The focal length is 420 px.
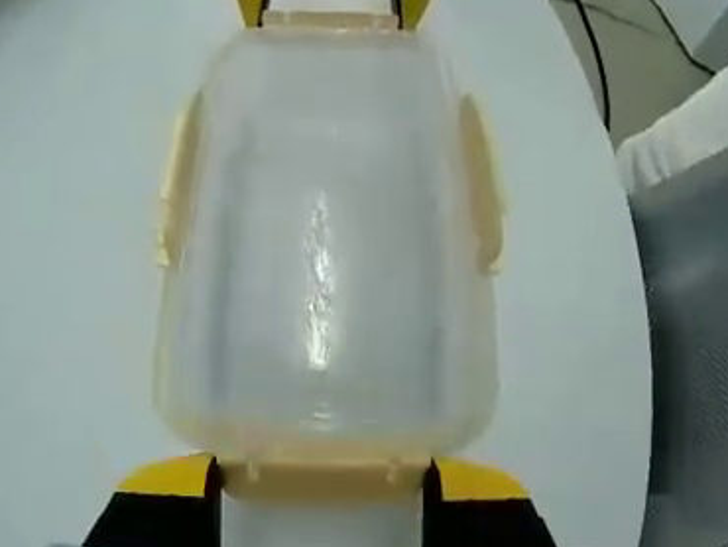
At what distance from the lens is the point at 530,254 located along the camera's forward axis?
213mm

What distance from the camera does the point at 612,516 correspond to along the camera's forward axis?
172 mm

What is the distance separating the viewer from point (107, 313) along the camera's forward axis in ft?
0.613

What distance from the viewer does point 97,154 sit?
0.706 feet

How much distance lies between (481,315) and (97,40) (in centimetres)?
34.7

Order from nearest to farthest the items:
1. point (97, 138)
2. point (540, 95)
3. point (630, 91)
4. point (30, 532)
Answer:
1. point (30, 532)
2. point (97, 138)
3. point (540, 95)
4. point (630, 91)

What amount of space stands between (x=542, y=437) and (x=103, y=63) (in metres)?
0.377

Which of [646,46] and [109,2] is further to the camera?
[646,46]

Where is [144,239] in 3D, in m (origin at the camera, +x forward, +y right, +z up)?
(0.201, -0.117, 0.018)

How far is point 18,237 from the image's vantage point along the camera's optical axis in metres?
0.195

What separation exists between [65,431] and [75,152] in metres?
0.174

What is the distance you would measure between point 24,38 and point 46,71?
0.306ft

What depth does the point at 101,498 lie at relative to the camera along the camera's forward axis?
0.158m

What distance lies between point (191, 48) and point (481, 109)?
0.202 metres

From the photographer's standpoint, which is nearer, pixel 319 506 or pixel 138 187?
pixel 319 506

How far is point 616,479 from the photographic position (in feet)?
0.586

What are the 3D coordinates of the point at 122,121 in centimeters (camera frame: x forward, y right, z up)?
(22.4, -15.4, 9.9)

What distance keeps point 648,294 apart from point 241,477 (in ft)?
0.853

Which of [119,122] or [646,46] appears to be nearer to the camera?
[119,122]

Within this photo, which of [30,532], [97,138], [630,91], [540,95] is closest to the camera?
[30,532]

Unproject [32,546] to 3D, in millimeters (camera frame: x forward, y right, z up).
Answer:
(141, -184, -159)

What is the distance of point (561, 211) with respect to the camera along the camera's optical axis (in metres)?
0.223

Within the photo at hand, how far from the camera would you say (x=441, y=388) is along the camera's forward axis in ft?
0.582
